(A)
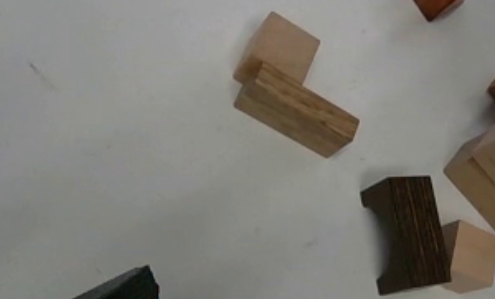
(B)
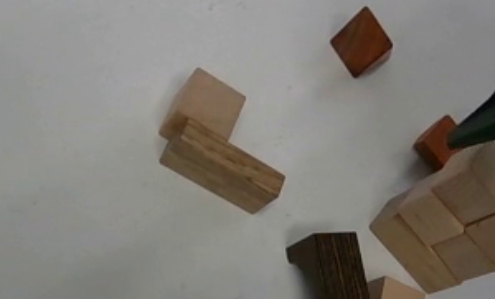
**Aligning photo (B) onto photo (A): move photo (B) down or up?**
Up.

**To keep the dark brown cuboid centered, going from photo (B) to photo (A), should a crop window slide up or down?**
Up.

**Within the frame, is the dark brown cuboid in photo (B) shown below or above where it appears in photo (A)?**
Below.

